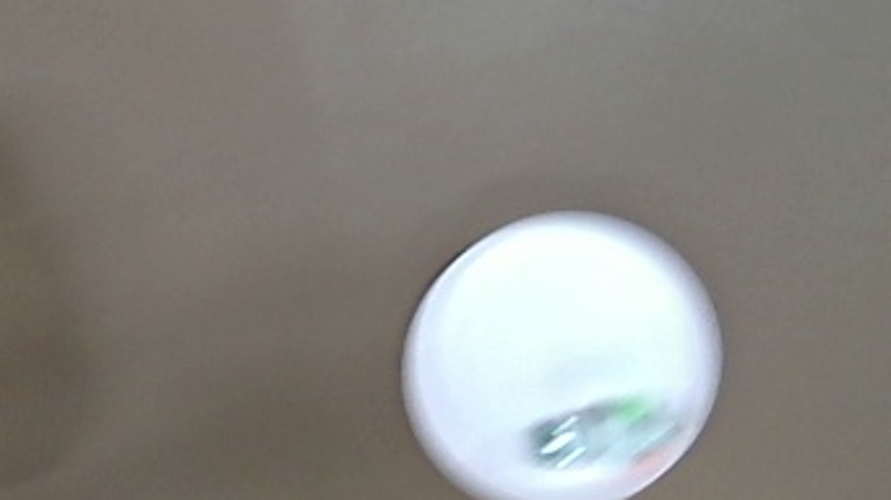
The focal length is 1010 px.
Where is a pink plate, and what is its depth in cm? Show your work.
Pixel: (530, 295)
Opposite edges: (449, 477), (674, 253)
Size in the image = √((674 − 449)² + (477 − 253)²) = 317 px
Real size ≈ 19.5 cm
Depth = focal length × real size / size in the image = 1010 × 19.5 / 317 = 62.1 cm
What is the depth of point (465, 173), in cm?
62.6
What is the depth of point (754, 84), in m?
0.606
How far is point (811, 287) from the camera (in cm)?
61.5
